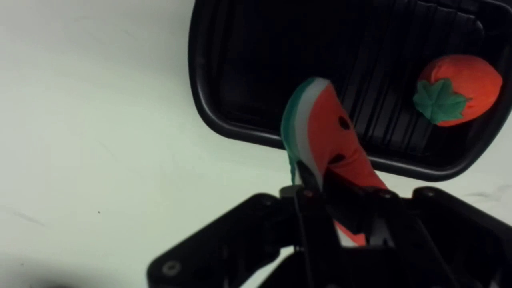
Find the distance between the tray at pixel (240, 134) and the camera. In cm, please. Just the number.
23.5
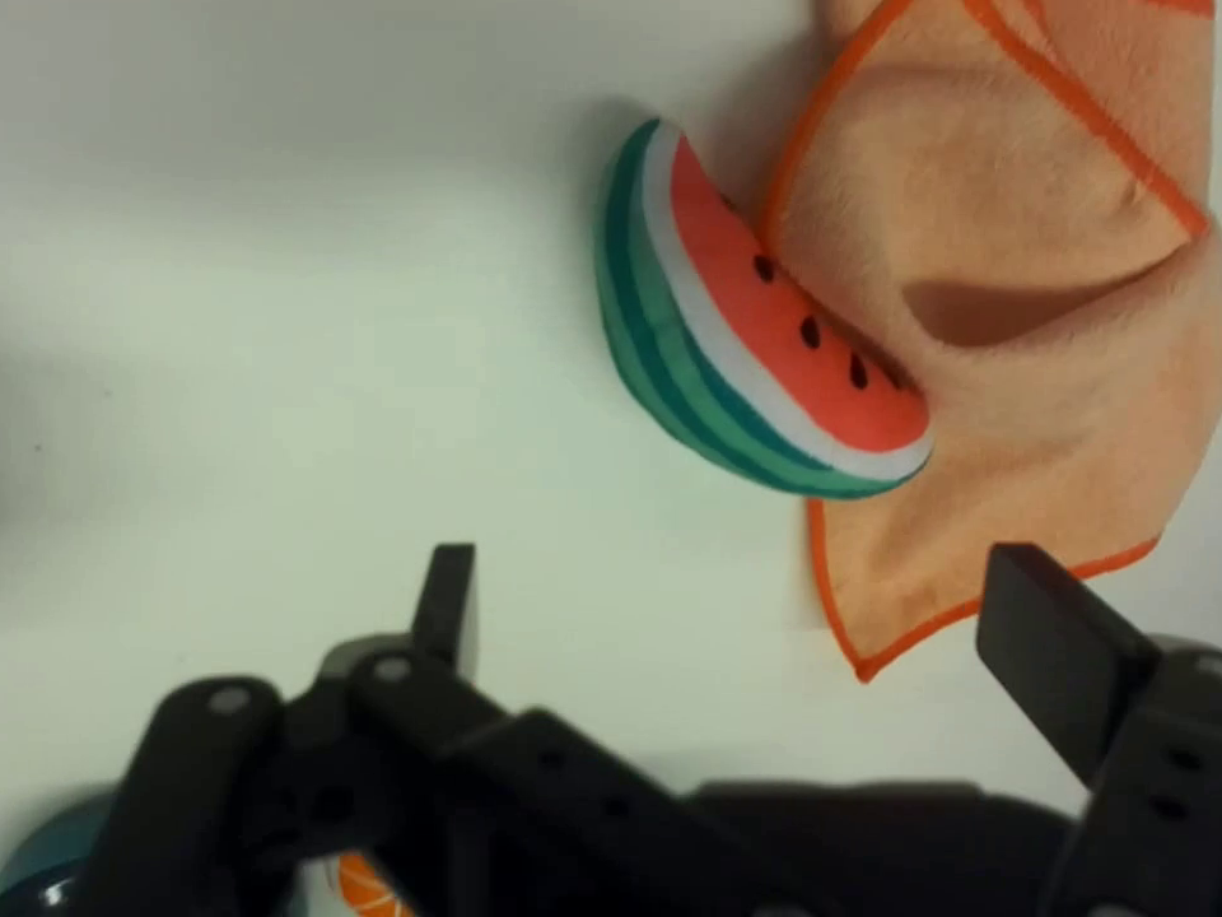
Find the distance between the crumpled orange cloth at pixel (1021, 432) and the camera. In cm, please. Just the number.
28.5
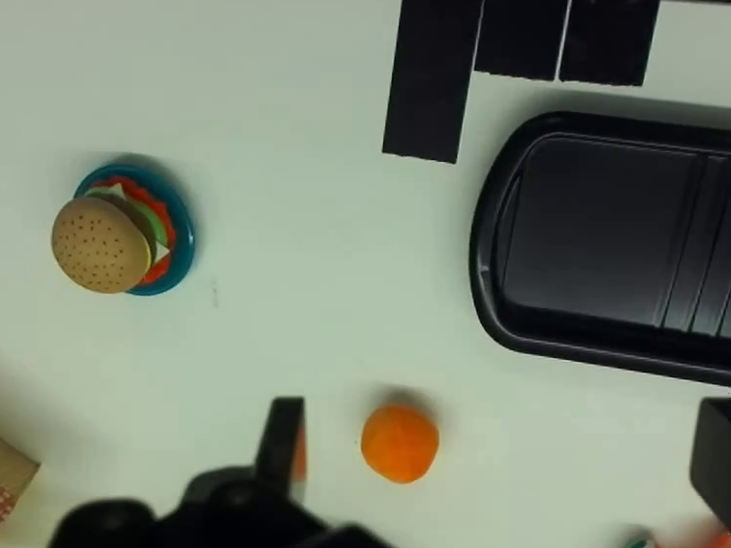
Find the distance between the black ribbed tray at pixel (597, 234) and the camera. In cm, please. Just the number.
46.8
